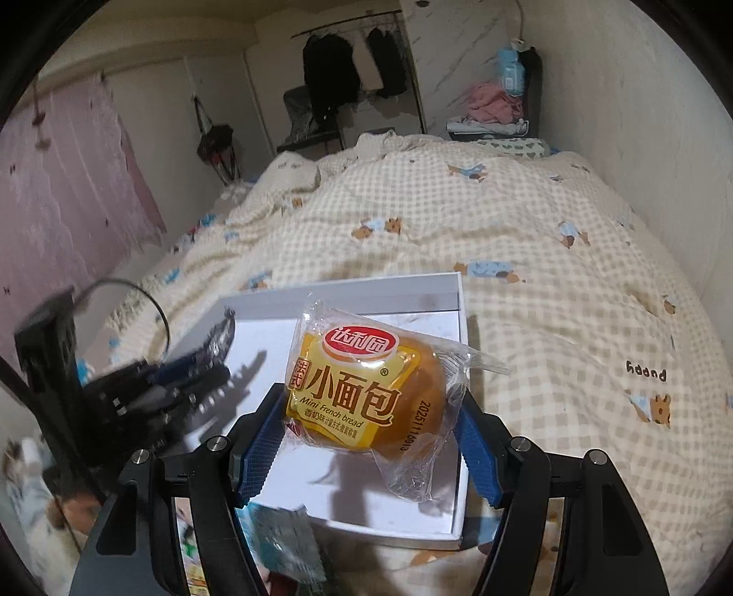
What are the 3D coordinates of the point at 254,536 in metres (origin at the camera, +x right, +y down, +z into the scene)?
(-0.049, 0.096, 0.086)

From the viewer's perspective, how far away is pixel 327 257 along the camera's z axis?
1.119 ft

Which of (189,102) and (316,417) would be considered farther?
(189,102)

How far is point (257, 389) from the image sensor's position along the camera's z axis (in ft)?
0.699

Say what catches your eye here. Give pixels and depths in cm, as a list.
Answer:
- wrapped mini French bread bun (367, 394): 9.7 cm

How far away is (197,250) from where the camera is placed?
63.8 cm

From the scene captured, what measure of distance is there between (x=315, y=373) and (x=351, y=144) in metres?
2.722

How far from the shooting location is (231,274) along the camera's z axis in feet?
1.530

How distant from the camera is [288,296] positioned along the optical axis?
0.882 ft

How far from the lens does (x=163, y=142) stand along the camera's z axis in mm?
1234

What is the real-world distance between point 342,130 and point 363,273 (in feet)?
8.223

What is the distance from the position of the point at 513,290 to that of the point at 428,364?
0.615 ft

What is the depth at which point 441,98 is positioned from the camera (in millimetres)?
1489

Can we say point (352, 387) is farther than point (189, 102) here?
No

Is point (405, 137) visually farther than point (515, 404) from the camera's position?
Yes

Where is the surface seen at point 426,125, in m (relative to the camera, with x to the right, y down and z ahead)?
(0.416, -1.357, 1.680)

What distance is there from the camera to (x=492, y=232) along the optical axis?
12.70 inches

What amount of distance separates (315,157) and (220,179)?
32.92 inches
